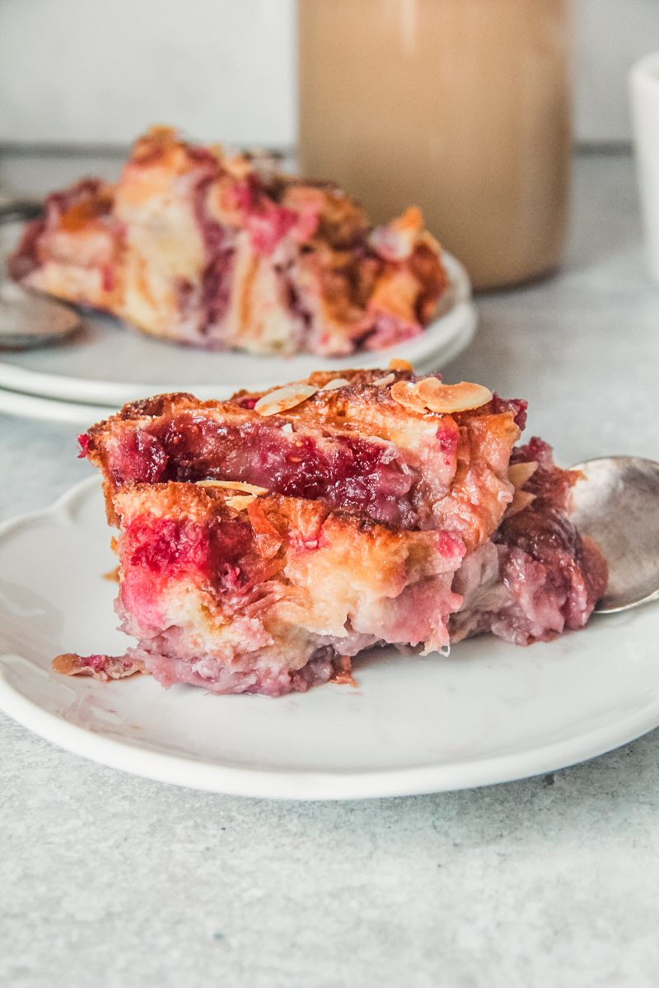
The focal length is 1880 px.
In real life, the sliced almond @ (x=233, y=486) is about 1.6 centimetres long.
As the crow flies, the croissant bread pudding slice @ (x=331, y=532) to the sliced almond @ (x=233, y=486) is 2.7 centimetres.
